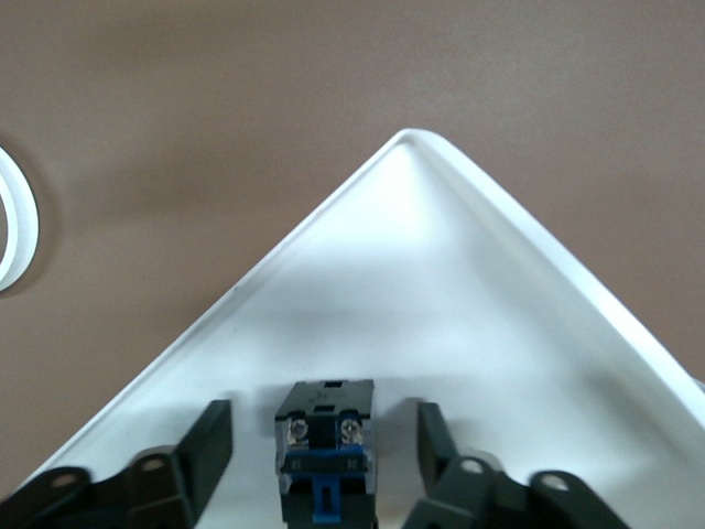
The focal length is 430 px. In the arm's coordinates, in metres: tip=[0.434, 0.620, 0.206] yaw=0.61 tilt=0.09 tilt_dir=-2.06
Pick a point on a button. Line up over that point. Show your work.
Button: at (325, 456)
Going straight down, the gripper lands at: (327, 421)
Error right in the picture ~ 0.005 m
Error up in the picture ~ 0.009 m (as if seen from straight overhead; perspective puts the point's pixel below the landing spot)
Picture right, in the arm's axes = (cos(yaw), sin(yaw)) = (cos(0.61), sin(0.61)) = (0.820, 0.573)
Picture up, in the arm's axes = (-sin(yaw), cos(yaw)) = (-0.573, 0.820)
Move = error right * picture right + error up * picture up = 0.005 * (0.820, 0.573) + 0.009 * (-0.573, 0.820) = (-0.001, 0.010) m
Goal = tip + move = (0.434, 0.620) + (-0.001, 0.010) = (0.433, 0.630) m
Length of the move = sqrt((-0.001)**2 + 0.010**2) = 0.010 m
Lined up to begin with (within 0.02 m)? 0.010 < 0.02, so yes
